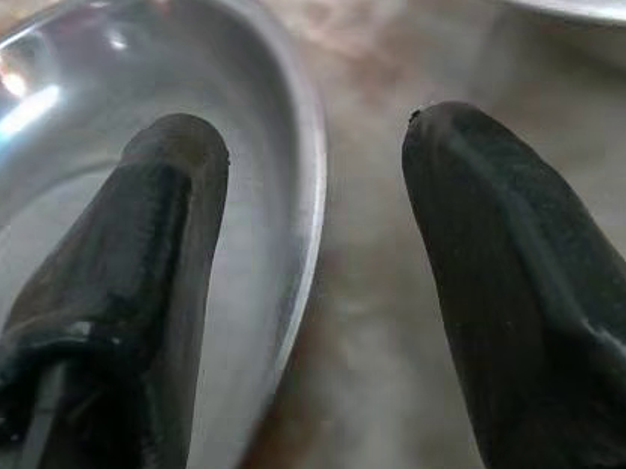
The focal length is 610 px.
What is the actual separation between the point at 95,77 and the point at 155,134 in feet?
0.446

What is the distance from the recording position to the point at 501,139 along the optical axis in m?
0.077

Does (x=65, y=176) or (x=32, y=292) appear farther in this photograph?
(x=65, y=176)

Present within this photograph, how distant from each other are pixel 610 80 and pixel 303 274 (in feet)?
0.259

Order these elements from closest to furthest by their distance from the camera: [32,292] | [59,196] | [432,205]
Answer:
[32,292]
[432,205]
[59,196]

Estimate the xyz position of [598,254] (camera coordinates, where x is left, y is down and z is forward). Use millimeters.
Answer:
(-28, 2, 61)

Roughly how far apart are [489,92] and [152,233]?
0.340ft

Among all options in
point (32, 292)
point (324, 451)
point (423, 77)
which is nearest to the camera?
point (32, 292)

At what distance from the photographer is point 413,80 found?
0.155m

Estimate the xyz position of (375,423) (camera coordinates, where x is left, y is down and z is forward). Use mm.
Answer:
(-11, 35, 115)

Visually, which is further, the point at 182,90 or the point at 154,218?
the point at 182,90

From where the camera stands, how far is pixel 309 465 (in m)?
0.117

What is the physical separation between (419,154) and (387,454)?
5.5cm

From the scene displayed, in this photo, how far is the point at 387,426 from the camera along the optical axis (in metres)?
0.114

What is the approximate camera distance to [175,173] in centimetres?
7.3

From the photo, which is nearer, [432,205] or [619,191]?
[432,205]

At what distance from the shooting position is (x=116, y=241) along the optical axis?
0.062 meters

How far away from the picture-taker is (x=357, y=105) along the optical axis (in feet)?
0.520

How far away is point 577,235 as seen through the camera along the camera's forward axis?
2.47 inches

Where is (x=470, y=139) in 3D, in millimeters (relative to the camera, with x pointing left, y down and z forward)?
(-20, -12, 79)

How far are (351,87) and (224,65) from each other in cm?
3.6

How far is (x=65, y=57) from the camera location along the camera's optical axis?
7.99 inches

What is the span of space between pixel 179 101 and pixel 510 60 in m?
0.097
